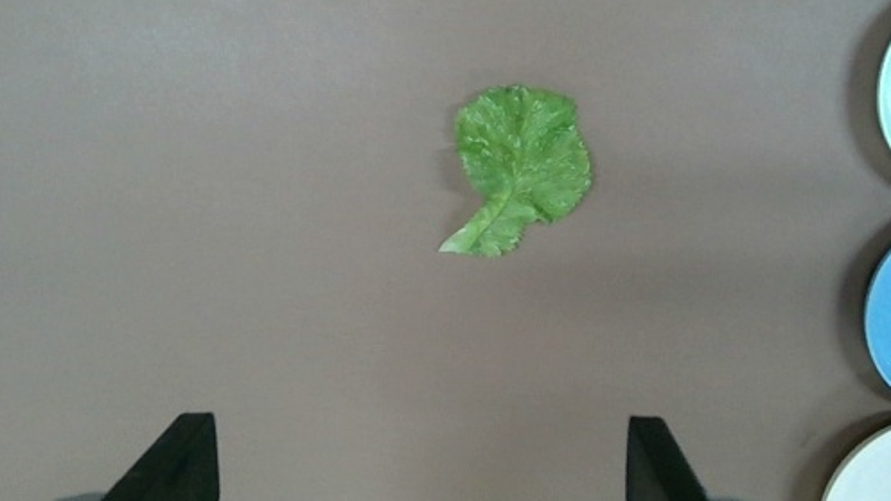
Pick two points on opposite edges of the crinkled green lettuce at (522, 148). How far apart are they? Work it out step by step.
Physical size ≈ 14.2 cm
Opposite edges: (511, 250), (529, 89)
Size in pixels = sqrt((529 - 511)^2 + (250 - 89)^2) = 162 px
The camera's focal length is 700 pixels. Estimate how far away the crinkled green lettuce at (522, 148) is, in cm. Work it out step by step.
Distance = focal length * physical size / size in pixels = 700 * 14.2 / 162 = 61.4 cm
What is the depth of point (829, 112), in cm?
62.1
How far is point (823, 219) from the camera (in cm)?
63.4
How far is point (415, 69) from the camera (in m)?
0.61
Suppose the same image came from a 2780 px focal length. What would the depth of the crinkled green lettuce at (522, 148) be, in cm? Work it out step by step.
Distance = focal length * physical size / size in pixels = 2780 * 14.2 / 162 = 243.7 cm
